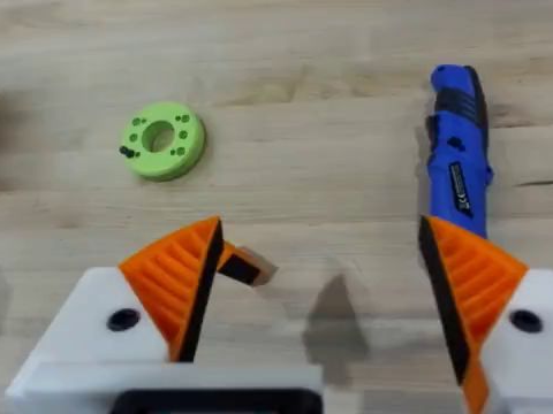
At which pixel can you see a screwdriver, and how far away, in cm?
(460, 150), 35.4 centimeters

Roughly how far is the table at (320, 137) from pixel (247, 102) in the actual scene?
A straight line from the table at (320, 137) to pixel (247, 102) would be 9.6 centimeters long.

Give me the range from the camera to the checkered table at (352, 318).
I don't see any checkered table in this image.

